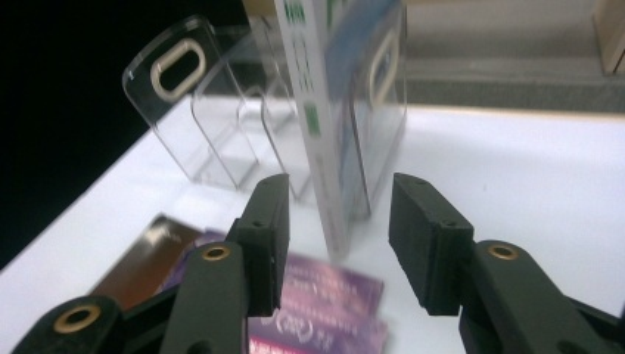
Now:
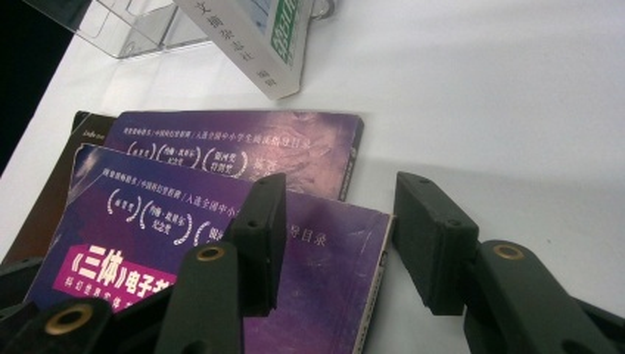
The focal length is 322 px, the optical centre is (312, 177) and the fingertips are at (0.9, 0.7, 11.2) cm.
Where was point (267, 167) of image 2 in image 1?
[330, 297]
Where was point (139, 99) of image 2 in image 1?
[213, 220]
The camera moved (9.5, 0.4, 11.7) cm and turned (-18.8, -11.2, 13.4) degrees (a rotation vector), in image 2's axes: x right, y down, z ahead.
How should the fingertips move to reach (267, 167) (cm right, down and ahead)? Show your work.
Same point in image 1: (330, 297)
Lens distortion: small
With the camera's turn undone = (330, 297) rotated by (18.8, 11.2, -13.4) degrees = (406, 175)
Shift in x = 406 - 267 = 139 px
Pixels from centre = 406 - 312 = 94 px
Depth = (focal length * move right - pixels from centre * move ahead) / shift = (322 * 9.5 - 94 * 11.7) / 139 = (3059 - 1099.8) / 139 = 1959.2 / 139 = 14.1 cm
Right of the camera = (x - centre x) * depth / focal length = (267 - 312) * 14.1 / 322 = -2.0 cm
Down from the camera = (y - centre y) * depth / focal length = (167 - 177) * 14.1 / 322 = -0.4 cm
Offset = (right, down, depth) - fingertips = (-2.0, -0.4, 14.1) - (0.9, 0.7, 11.2) = (-2.9, -1.1, 2.9) cm
Between the fingers? no
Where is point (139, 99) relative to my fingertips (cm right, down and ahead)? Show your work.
Same point in image 1: (213, 220)
Lens distortion: small
With the camera's turn undone = (213, 220) rotated by (18.8, 11.2, -13.4) degrees = (279, 128)
Shift in x = 279 - 139 = 140 px
Pixels from centre = 279 - 312 = -33 px
Depth = (focal length * move right - pixels from centre * move ahead) / shift = (322 * 9.5 - (-33) * 11.7) / 140 = (3059 - (-386.1)) / 140 = 3445.1 / 140 = 24.6 cm
Right of the camera = (x - centre x) * depth / focal length = (139 - 312) * 24.6 / 322 = -13.2 cm
Down from the camera = (y - centre y) * depth / focal length = (99 - 177) * 24.6 / 322 = -6.0 cm
Offset = (right, down, depth) - fingertips = (-13.2, -6.0, 24.6) - (0.9, 0.7, 11.2) = (-14.1, -6.7, 13.4) cm
Between the fingers? no
